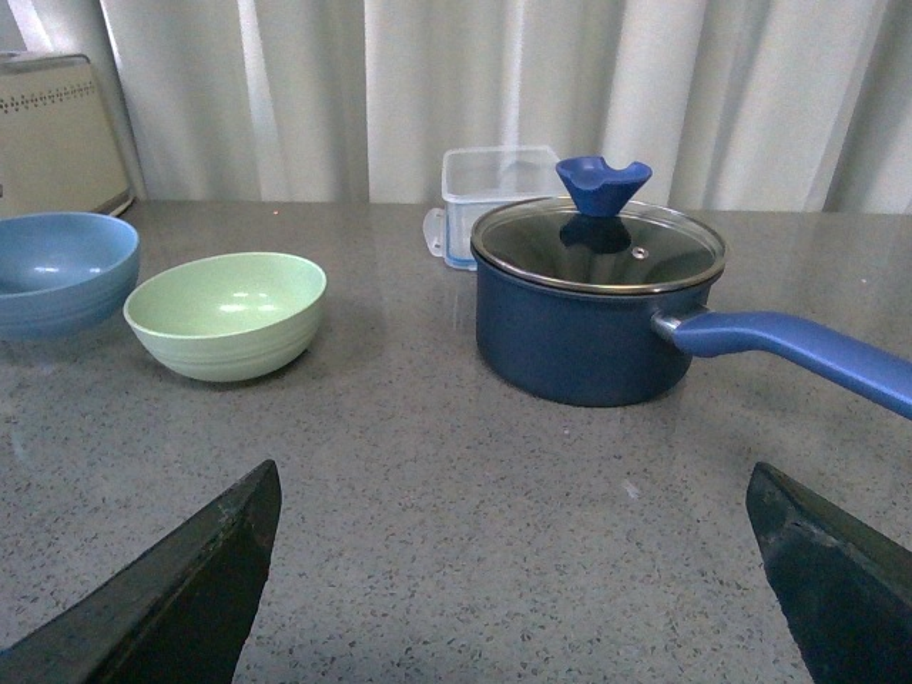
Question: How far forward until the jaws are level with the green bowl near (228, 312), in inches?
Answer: 12.9

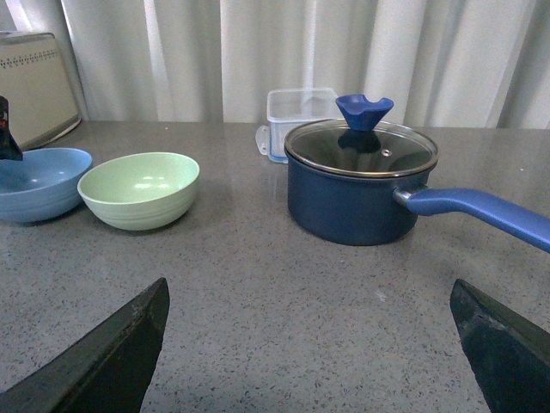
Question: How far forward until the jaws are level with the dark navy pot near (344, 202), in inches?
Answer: 8.9

